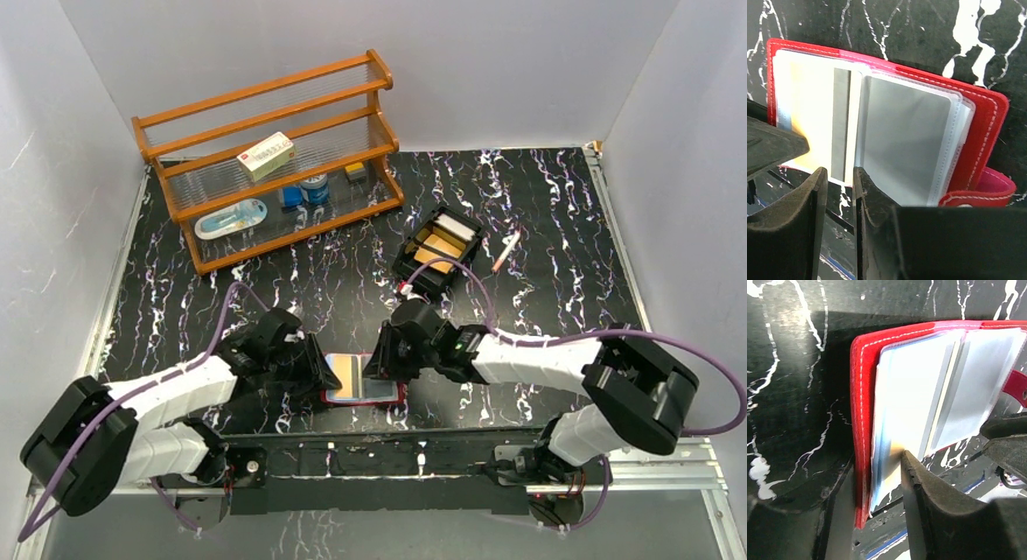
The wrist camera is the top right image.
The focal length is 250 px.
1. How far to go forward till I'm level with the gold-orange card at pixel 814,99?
The gold-orange card at pixel 814,99: 2.1 in.
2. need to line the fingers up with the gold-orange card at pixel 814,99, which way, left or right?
From what I can see, left.
